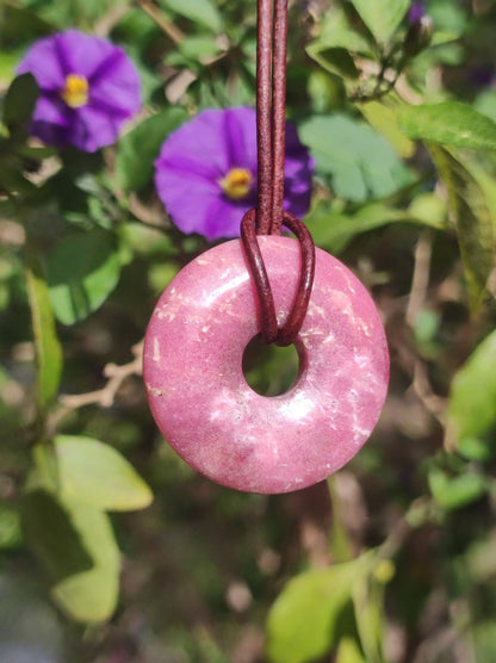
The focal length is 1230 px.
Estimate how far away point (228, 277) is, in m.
0.191
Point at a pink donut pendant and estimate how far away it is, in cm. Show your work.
Pixel: (224, 392)
Edges: (165, 292), (360, 445)
Apparent span = sqrt((360 - 165)^2 + (445 - 292)^2) = 248 px
True span ≈ 3.9 cm
Depth = focal length * true span / apparent span = 1230 * 3.9 / 248 = 19.3 cm
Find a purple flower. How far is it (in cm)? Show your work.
Pixel: (223, 172)
Edges: (155, 181), (312, 161)
Apparent span = sqrt((312 - 155)^2 + (181 - 161)^2) = 158 px
True span ≈ 3.0 cm
Depth = focal length * true span / apparent span = 1230 * 3.0 / 158 = 23.4 cm
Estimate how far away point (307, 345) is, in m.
0.195
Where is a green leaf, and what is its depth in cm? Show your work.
Pixel: (43, 332)
Edges: (29, 242), (49, 406)
Apparent span = sqrt((49 - 29)^2 + (406 - 242)^2) = 165 px
True span ≈ 3.0 cm
Depth = focal length * true span / apparent span = 1230 * 3.0 / 165 = 22.4 cm
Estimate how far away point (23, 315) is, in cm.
30.3
